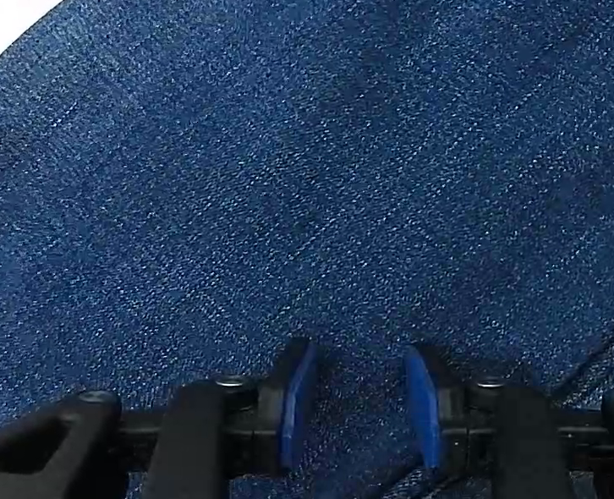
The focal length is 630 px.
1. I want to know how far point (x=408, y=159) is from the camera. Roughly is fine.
15 centimeters
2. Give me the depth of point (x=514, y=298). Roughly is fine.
14 centimeters
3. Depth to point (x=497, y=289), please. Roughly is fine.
14 centimeters
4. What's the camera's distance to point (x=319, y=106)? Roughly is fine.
16 centimeters
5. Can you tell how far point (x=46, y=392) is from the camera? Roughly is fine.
16 centimeters
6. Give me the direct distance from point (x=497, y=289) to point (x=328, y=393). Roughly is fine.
5 centimeters
